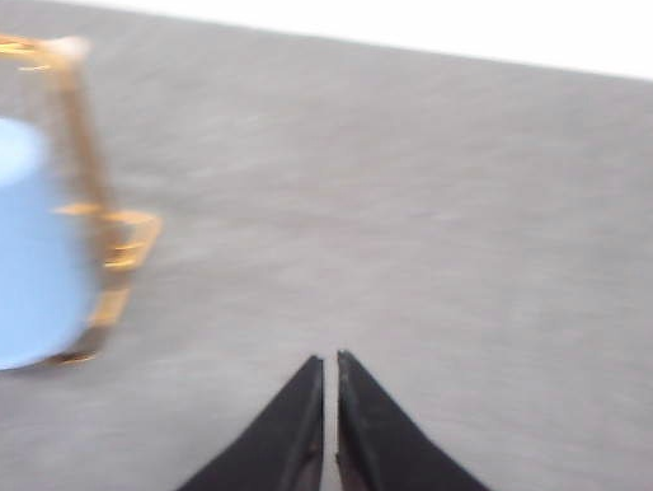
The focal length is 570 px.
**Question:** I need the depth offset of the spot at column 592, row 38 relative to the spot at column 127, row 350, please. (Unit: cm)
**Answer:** 27.0

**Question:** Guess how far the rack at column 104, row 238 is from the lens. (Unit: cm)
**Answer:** 37.3

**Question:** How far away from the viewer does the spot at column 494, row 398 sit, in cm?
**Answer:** 35.9

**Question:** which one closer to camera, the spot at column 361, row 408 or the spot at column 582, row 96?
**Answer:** spot at column 361, row 408

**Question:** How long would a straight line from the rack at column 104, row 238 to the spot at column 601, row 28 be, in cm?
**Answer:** 55.9

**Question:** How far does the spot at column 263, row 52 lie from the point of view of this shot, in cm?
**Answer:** 63.9

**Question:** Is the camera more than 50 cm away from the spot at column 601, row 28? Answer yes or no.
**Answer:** Yes

